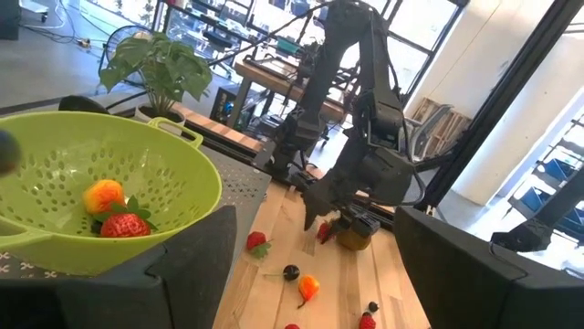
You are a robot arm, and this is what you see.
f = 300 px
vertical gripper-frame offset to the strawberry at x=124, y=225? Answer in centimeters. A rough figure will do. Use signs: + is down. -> +5
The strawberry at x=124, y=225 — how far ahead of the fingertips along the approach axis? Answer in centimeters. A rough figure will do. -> 7
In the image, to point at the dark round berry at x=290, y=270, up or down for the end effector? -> down
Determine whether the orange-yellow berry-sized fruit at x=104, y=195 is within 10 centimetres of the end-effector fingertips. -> No
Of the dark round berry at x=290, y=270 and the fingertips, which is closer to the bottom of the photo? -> The dark round berry at x=290, y=270
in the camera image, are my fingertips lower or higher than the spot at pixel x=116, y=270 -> Higher
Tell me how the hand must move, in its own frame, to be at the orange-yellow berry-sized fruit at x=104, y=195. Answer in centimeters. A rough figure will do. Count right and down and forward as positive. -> -16, +4, +11
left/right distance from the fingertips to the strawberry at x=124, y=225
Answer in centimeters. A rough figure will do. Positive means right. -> -12
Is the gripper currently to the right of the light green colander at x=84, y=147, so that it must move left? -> Yes
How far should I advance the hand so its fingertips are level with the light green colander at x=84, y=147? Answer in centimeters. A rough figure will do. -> 14
